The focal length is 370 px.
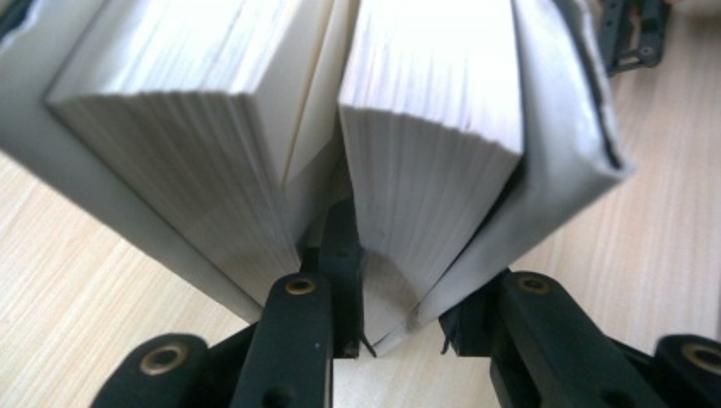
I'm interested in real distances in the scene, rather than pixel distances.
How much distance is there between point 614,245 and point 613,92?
0.120 metres

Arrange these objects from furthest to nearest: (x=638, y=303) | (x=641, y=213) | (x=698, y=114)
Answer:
1. (x=698, y=114)
2. (x=641, y=213)
3. (x=638, y=303)

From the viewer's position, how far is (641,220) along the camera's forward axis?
22.7 cm

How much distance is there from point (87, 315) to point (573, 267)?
32.9cm

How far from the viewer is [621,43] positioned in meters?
0.231

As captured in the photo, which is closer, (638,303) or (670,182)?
(638,303)

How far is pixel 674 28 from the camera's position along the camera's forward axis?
285 mm

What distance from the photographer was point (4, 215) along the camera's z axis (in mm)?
317

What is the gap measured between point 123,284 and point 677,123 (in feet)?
1.335

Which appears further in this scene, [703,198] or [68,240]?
[68,240]

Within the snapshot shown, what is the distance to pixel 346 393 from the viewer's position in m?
0.215

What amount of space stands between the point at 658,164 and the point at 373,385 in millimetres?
231

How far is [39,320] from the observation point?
0.266 meters

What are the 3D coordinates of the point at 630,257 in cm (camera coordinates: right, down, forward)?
(16.1, 3.2, 21.9)

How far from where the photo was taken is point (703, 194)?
0.227 meters

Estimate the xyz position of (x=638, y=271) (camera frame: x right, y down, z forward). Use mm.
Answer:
(163, 39, 215)

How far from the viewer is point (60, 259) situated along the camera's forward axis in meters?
0.287

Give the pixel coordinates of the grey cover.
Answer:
(565, 135)
